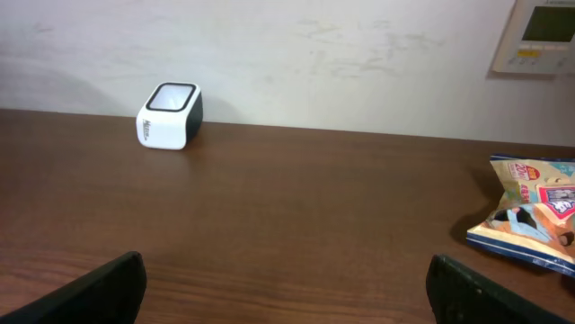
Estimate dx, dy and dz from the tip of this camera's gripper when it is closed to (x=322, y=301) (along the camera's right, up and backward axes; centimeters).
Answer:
(3.5, -9.6, -17.8)

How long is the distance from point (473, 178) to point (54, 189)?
63.7 cm

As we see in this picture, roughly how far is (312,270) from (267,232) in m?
0.073

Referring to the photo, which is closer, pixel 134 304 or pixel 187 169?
pixel 134 304

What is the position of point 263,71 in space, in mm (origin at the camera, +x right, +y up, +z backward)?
(-42, 178, -583)

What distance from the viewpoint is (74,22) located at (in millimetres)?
566

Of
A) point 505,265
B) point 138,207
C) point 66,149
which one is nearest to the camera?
point 505,265

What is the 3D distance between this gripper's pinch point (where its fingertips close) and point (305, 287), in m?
0.210

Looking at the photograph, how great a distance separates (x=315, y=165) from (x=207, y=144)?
0.206 m

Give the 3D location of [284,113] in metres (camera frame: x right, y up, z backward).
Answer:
(-0.001, 0.100, -0.622)

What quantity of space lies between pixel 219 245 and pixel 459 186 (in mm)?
373

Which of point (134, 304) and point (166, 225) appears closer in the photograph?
point (134, 304)

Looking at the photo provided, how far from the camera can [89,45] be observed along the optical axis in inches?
23.03

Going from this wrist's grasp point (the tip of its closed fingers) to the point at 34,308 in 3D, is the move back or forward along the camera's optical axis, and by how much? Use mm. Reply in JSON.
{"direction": "back", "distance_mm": 35}

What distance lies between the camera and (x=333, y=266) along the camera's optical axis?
0.308m

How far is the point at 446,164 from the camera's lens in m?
0.514

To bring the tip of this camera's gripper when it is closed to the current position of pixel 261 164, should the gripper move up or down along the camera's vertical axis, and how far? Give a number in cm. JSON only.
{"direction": "up", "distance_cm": 2.9}

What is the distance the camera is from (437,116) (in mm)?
599

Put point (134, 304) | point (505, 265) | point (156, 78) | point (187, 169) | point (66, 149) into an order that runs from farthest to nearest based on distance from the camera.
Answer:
point (156, 78) → point (66, 149) → point (187, 169) → point (505, 265) → point (134, 304)

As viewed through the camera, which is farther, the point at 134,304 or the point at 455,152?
the point at 455,152

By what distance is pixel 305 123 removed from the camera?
2.061ft

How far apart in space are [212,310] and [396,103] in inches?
20.03

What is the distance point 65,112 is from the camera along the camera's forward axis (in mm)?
656

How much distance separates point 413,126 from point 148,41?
56.6 cm

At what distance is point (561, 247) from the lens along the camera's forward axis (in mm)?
317

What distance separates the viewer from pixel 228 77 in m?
0.594

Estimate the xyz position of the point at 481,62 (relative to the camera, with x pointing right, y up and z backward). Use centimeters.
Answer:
(36.9, 18.5, -54.4)
